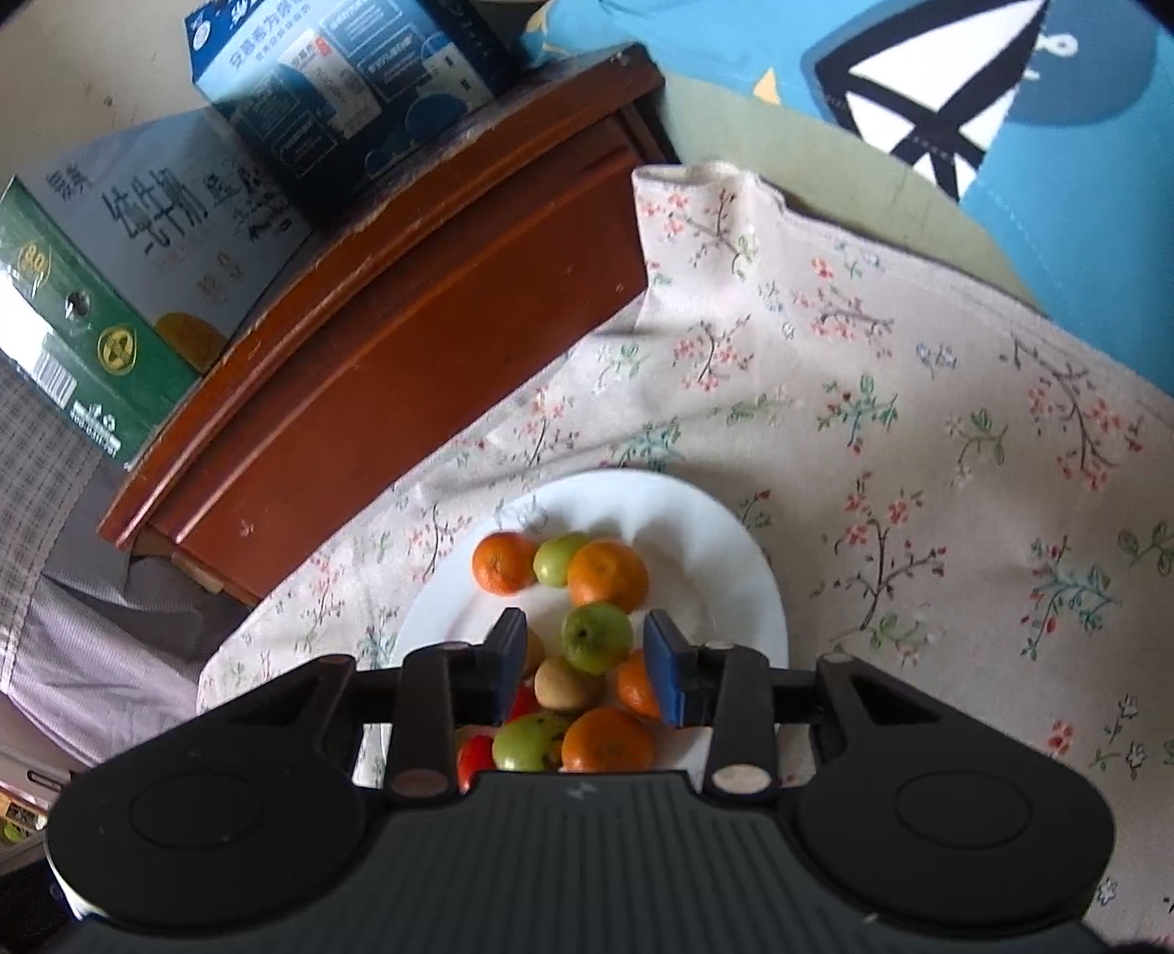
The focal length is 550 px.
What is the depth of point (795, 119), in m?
0.160
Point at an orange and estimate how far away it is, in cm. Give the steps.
Position in the image: (605, 571)
Endpoints: (568, 569), (649, 580)
Size in the image = √((649 − 568)² + (580 − 569)²) = 82 px
Real size ≈ 3.4 cm
Distance from the camera = focal length × real size ÷ size in the image = 550 × 3.4 ÷ 82 = 22.8 cm
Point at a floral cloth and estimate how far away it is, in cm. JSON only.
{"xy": [947, 478], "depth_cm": 18.6}
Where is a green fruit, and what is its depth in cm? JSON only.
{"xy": [596, 630], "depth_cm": 18.8}
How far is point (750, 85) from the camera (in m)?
0.165
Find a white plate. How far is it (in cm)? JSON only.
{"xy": [711, 574], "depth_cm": 21.6}
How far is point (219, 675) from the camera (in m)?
0.390
